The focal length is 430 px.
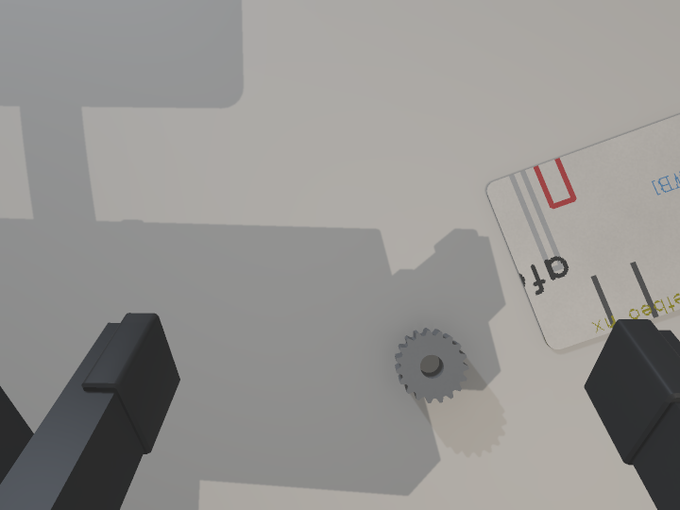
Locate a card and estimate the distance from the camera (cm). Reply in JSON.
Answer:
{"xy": [597, 233], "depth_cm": 12.9}

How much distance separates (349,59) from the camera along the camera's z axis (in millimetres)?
142

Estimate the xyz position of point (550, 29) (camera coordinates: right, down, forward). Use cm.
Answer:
(6.7, -7.2, 13.7)

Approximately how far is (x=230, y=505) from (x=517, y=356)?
0.323 ft

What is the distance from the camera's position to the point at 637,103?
13.2 centimetres

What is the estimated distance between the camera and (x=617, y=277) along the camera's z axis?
0.418 feet

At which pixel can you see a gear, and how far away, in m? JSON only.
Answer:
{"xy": [437, 378], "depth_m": 0.122}

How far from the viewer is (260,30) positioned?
146mm

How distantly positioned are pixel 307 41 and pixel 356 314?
0.092 meters

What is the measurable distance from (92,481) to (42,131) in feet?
0.434

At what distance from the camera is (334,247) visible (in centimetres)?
13.7

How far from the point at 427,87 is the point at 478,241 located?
0.171 feet

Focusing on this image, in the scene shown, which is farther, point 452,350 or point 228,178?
point 228,178

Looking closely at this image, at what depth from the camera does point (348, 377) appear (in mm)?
133

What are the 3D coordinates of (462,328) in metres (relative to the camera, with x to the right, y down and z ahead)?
(0.037, 0.022, 0.131)

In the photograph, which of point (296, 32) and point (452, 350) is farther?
point (296, 32)

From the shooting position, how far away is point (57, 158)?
148mm

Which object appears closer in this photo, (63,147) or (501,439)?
(501,439)

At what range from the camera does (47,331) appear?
14.3cm
